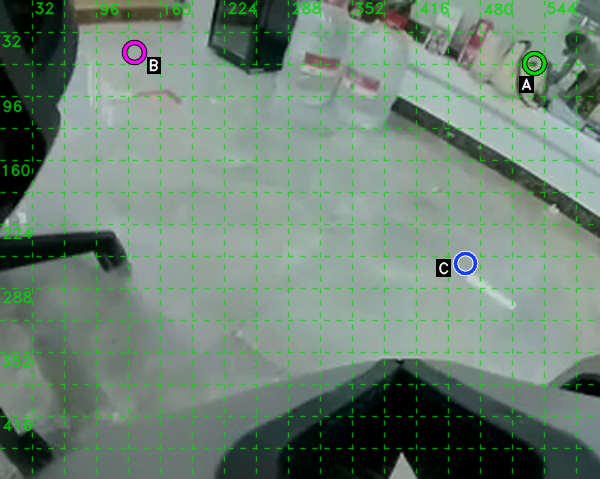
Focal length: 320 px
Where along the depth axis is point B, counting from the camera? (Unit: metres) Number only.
1.50
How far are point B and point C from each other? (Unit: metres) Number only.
1.81
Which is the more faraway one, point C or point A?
point A
